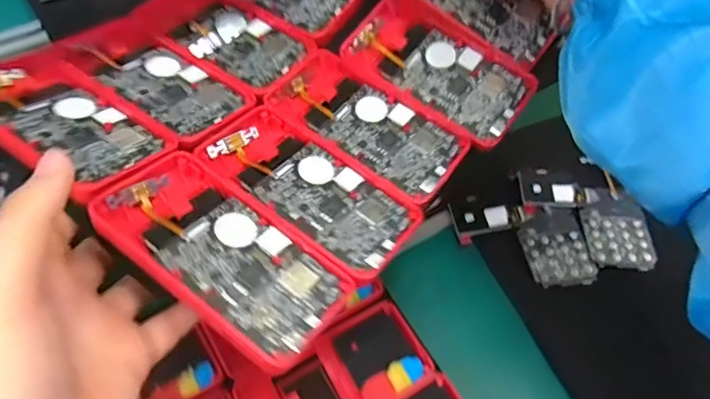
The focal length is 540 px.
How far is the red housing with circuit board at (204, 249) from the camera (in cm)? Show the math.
Edge pixels: (127, 176), (319, 334)
Real size ≈ 12.2 cm
Apparent size = √((319 - 127)² + (334 - 176)²) = 249 px
Distance from the camera = focal length × real size / apparent size = 540 × 12.2 / 249 = 26.5 cm
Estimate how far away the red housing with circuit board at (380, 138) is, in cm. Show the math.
Edge pixels: (289, 75), (449, 179)
Real size ≈ 11.9 cm
Apparent size = √((449 - 289)² + (179 - 75)²) = 191 px
Distance from the camera = focal length × real size / apparent size = 540 × 11.9 / 191 = 33.6 cm
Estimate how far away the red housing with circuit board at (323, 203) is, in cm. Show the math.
Edge pixels: (229, 124), (398, 252)
Real size ≈ 11.8 cm
Apparent size = √((398 - 229)² + (252 - 124)²) = 212 px
Distance from the camera = focal length × real size / apparent size = 540 × 11.8 / 212 = 30.1 cm
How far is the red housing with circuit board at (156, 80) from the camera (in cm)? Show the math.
Edge pixels: (58, 42), (254, 103)
Real size ≈ 12.8 cm
Apparent size = √((254 - 58)² + (103 - 42)²) = 205 px
Distance from the camera = focal length × real size / apparent size = 540 × 12.8 / 205 = 33.7 cm
